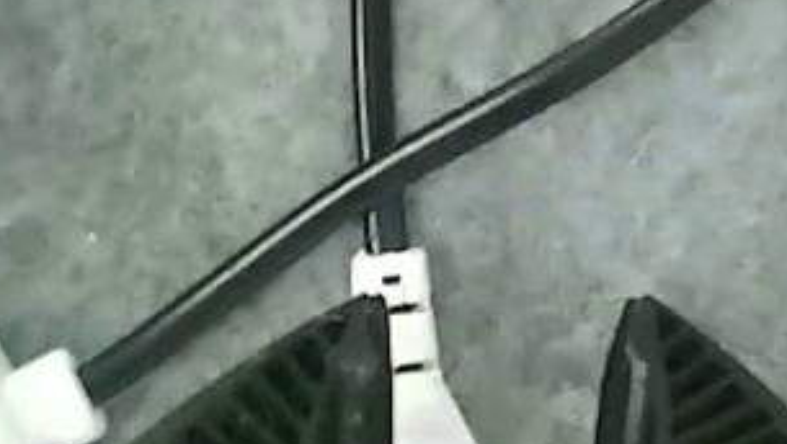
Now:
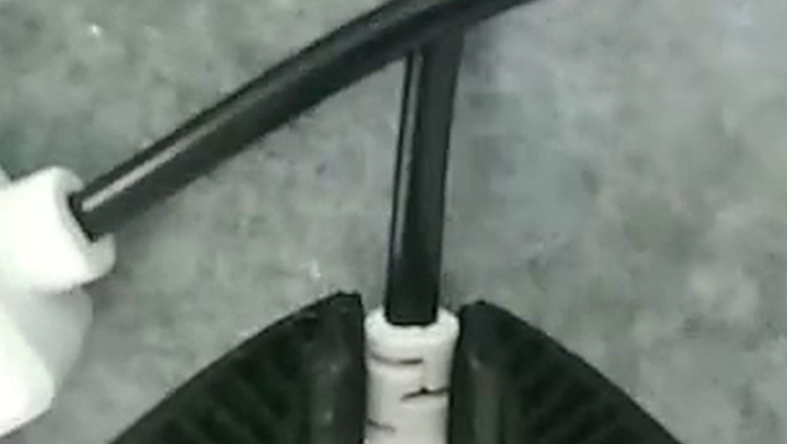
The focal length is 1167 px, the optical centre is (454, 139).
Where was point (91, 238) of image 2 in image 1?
[93, 404]
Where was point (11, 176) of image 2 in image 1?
[16, 364]
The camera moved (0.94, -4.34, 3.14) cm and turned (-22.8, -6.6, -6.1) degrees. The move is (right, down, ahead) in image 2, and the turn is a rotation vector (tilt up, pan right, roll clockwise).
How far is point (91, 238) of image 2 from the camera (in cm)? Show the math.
In image 1: (93, 404)
Lens distortion: small
Corrected for the turn = (93, 404) rotated by (22.8, 6.6, 6.1) degrees = (238, -99)
Disparity in y = -99 − 238 = -337 px
Pixels from centre = -99 − 139 = -238 px
Depth = (focal length × move down − pixels from centre × move ahead) ÷ disparity = (1167 × (-4.34) − (-238) × 3.14) ÷ (-337) = (-5064.78 − (-747.32)) ÷ (-337) = -4317.46 ÷ (-337) = 12.8 cm
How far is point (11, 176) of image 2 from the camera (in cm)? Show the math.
In image 1: (16, 364)
Lens distortion: small
Corrected for the turn = (16, 364) rotated by (22.8, 6.6, 6.1) degrees = (165, -146)
Disparity in y = -146 − 176 = -322 px
Pixels from centre = -146 − 139 = -285 px
Depth = (focal length × move down − pixels from centre × move ahead) ÷ disparity = (1167 × (-4.34) − (-285) × 3.14) ÷ (-322) = (-5064.78 − (-894.9)) ÷ (-322) = -4169.88 ÷ (-322) = 12.9 cm
